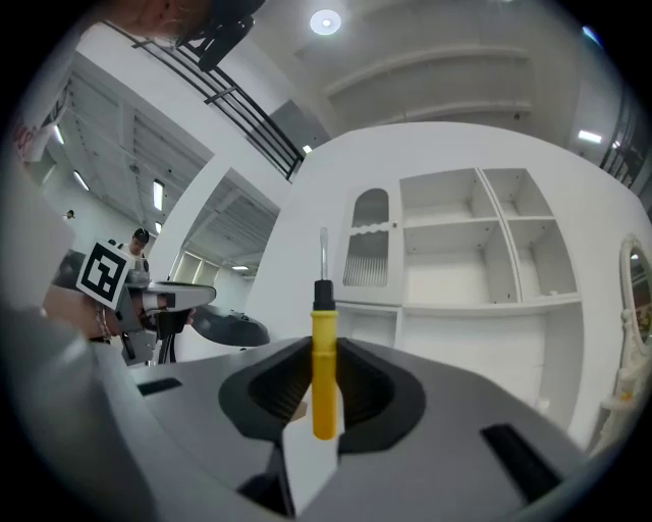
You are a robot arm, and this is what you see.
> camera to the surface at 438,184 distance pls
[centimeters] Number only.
65.4
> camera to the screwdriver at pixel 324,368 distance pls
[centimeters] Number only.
9.9
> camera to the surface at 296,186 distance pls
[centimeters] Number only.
193.5
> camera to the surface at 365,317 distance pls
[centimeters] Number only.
77.1
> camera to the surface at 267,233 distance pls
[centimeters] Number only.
294.9
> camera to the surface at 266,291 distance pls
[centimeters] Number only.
133.5
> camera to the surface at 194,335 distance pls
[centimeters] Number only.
52.5
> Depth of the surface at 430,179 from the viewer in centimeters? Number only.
65.0
